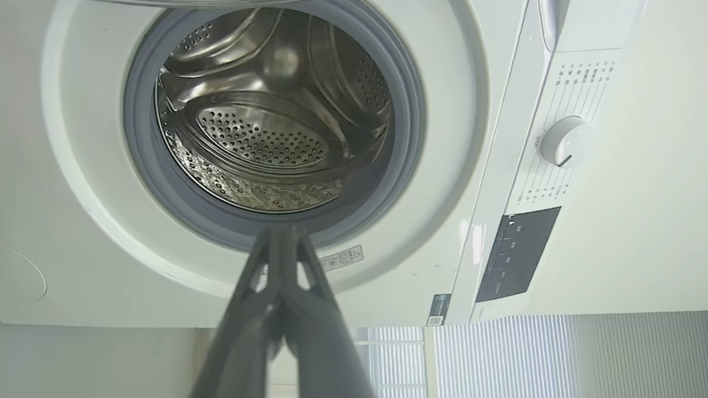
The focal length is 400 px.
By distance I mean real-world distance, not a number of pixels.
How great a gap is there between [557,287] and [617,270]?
3.66 inches

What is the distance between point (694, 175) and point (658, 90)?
0.156 m

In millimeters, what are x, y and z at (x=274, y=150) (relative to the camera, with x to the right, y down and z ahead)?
(-169, -104, 839)

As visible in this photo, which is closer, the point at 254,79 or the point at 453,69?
the point at 453,69

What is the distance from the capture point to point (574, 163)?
1.595ft

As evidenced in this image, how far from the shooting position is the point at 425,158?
484 mm

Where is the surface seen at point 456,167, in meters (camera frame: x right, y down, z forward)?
(0.120, -0.037, 0.492)

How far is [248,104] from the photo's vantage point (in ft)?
2.644

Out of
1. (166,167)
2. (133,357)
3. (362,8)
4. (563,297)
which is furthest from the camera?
(133,357)

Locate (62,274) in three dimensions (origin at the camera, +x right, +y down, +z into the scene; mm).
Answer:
(-412, 108, 508)

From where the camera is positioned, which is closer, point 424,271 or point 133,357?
point 424,271

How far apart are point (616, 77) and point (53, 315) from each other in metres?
0.815

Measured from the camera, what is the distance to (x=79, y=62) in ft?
1.266

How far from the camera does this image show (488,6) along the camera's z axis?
0.393 metres

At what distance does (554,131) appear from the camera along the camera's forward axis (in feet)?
1.555

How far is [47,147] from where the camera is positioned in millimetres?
410

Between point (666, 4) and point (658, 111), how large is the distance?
0.123 meters

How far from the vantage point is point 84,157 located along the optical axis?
1.430ft

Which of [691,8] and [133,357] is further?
[133,357]

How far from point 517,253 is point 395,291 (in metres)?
0.175

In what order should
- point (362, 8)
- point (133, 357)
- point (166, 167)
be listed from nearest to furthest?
point (362, 8) < point (166, 167) < point (133, 357)

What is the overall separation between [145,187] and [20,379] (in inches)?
19.96

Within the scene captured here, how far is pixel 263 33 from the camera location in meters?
0.742
